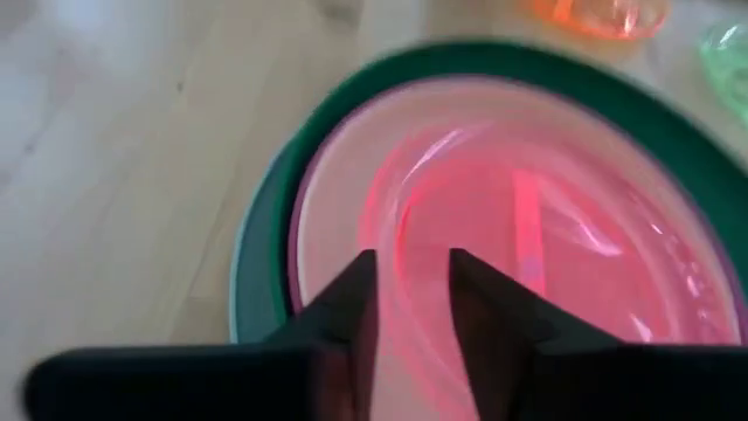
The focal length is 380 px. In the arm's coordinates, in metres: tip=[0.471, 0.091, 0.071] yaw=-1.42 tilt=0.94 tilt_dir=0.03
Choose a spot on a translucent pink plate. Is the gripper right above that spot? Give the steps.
Translucent pink plate: at (469, 164)
Spot straight below the gripper: (374, 334)
Offset right in the image ≈ 0.035 m
Offset up in the image ≈ 0.064 m
Image right, in the arm's axes = (cos(yaw), sin(yaw)) = (cos(-1.42), sin(-1.42)) = (0.150, -0.989)
Image up, in the arm's axes = (-sin(yaw), cos(yaw)) = (0.989, 0.150)
Move = offset right × image right + offset up × image up = 0.035 × (0.150, -0.989) + 0.064 × (0.989, 0.150) = (0.069, -0.025) m
Target = tip + move = (0.471, 0.091) + (0.069, -0.025) = (0.540, 0.066) m
Length of the move = √(0.069² + (-0.025)²) = 0.073 m
Lined up (within 0.02 m)? 0.073 ≥ 0.02, so no
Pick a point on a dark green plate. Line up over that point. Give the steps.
Dark green plate: at (679, 146)
Spot straight below the gripper: (374, 334)
Offset right in the image ≈ 0.139 m
Offset up in the image ≈ 0.079 m
Image right, in the arm's axes = (cos(yaw), sin(yaw)) = (cos(-1.42), sin(-1.42)) = (0.150, -0.989)
Image up, in the arm's axes = (-sin(yaw), cos(yaw)) = (0.989, 0.150)
Move = offset right × image right + offset up × image up = 0.139 × (0.150, -0.989) + 0.079 × (0.989, 0.150) = (0.099, -0.126) m
Target = tip + move = (0.471, 0.091) + (0.099, -0.126) = (0.570, -0.035) m
Length of the move = √(0.099² + (-0.126)²) = 0.160 m
Lined up already (within 0.02 m)? 0.160 ≥ 0.02, so no
